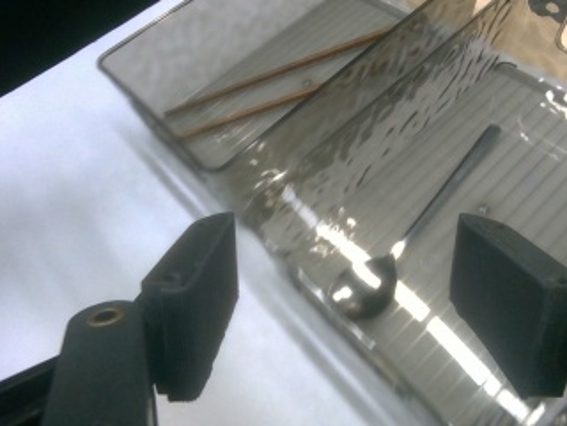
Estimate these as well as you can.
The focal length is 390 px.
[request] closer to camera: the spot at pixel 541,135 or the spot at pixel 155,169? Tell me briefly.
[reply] The spot at pixel 541,135 is closer to the camera.
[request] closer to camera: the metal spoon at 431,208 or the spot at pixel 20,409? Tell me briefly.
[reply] The spot at pixel 20,409 is closer to the camera.
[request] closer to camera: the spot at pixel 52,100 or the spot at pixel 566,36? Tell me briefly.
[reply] The spot at pixel 566,36 is closer to the camera.
